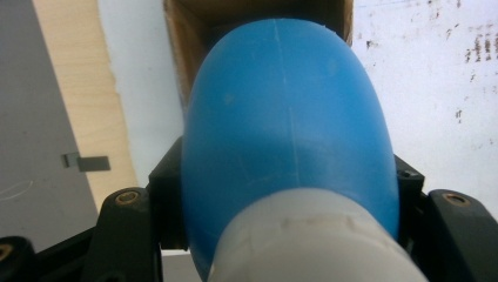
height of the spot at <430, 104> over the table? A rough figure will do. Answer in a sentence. Relative to the table, the height of the spot at <430, 104> is 0 centimeters.
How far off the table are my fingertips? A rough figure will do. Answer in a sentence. To bring its tips level with the table, the hand must descend 22 centimeters.
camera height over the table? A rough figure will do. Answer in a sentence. The lens's height over the table is 32 centimeters.
